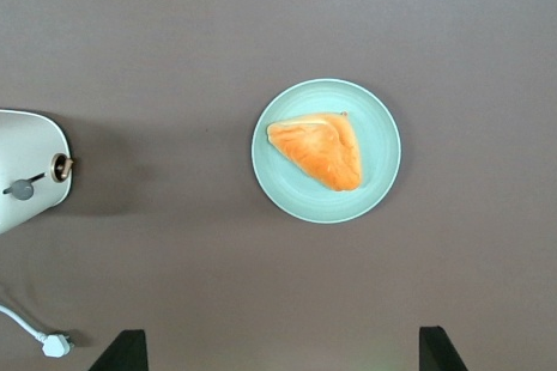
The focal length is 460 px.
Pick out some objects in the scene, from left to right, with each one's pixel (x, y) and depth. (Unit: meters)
white power plug: [54, 345], 0.699 m
light green plate: [298, 195], 0.647 m
triangular bread pastry: [325, 146], 0.600 m

